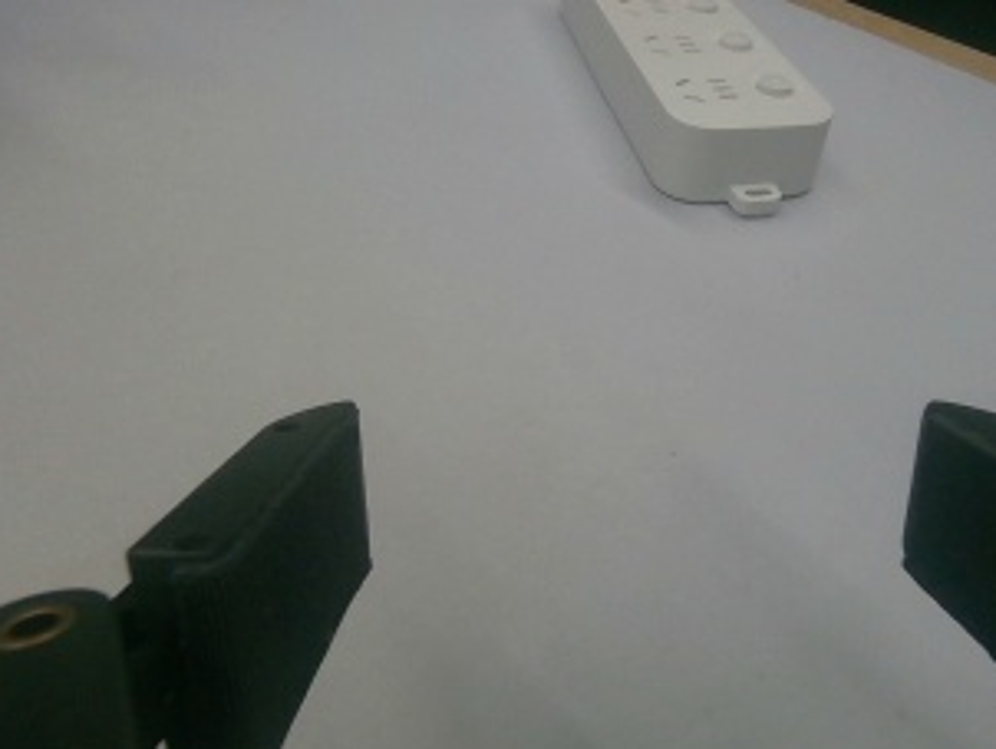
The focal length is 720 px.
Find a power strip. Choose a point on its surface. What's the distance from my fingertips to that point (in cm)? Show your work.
Where the fingertips would meet: at (613, 437), depth ~ 11.2 cm
Power strip: at (720, 110), depth ~ 26.2 cm
Ahead = object depth - fingertip depth = 26.2 - 11.2 = 15.0 cm
Right of the fingertips ~ 5.1 cm
Down from the fingertips ~ -11.1 cm
Distance = sqrt(ahead**2 + right**2 + down**2) = sqrt(15.0**2 + 5.1**2 + (-11.1)**2) = 19.3 cm
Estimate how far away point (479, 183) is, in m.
0.275
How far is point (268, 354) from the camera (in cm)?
20.5
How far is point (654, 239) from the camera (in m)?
0.260
